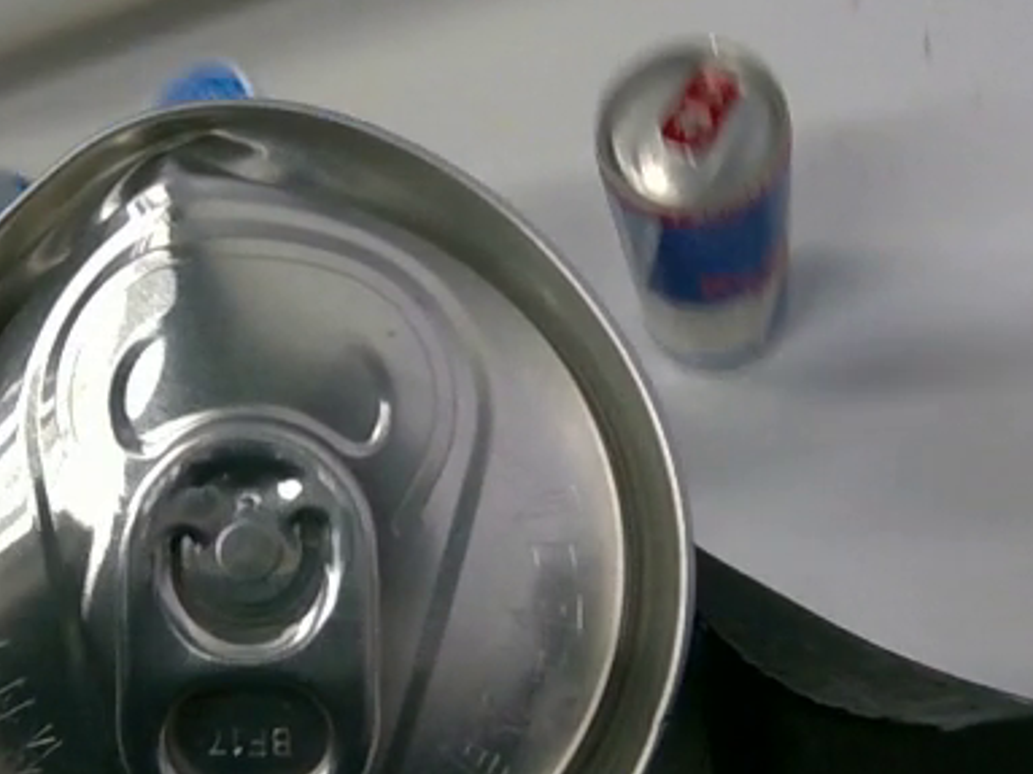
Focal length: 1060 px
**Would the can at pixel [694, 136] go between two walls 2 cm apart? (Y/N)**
N

